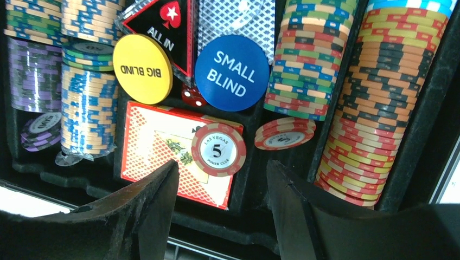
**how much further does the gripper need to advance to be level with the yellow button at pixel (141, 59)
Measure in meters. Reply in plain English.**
Only counting the approach direction, the yellow button at pixel (141, 59) is forward of the fingertip plane by 0.057 m.

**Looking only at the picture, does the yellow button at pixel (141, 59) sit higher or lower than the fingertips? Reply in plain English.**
The yellow button at pixel (141, 59) is higher in the picture.

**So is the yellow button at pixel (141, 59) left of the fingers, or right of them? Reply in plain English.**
To grasp the yellow button at pixel (141, 59), the jaws have to slide left.

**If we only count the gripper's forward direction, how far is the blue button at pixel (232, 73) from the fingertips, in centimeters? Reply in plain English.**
Along where the gripper points, the separation between its tips and the blue button at pixel (232, 73) is 4.5 cm.

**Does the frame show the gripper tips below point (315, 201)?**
No.

